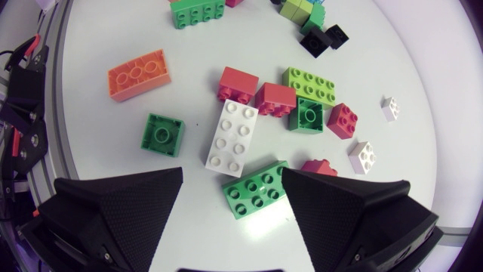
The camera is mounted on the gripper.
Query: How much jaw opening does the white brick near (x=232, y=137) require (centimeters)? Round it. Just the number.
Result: 3
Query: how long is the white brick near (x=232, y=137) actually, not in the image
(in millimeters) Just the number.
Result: 63
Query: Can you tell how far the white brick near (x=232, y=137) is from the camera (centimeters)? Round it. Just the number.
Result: 15
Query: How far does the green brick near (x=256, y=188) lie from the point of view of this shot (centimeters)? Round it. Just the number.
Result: 14
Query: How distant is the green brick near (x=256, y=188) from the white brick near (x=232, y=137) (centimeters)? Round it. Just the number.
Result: 5
